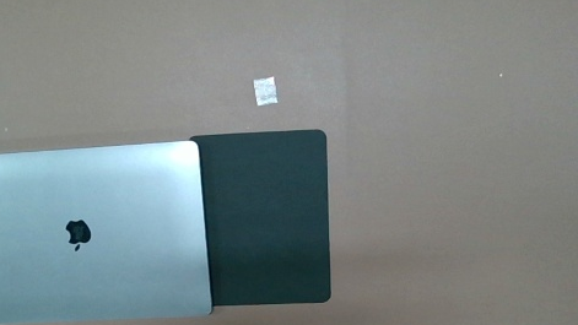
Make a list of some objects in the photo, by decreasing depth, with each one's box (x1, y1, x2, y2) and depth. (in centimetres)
black mouse pad: [191, 130, 330, 305], 56.2 cm
small white paper piece: [253, 76, 277, 105], 54.5 cm

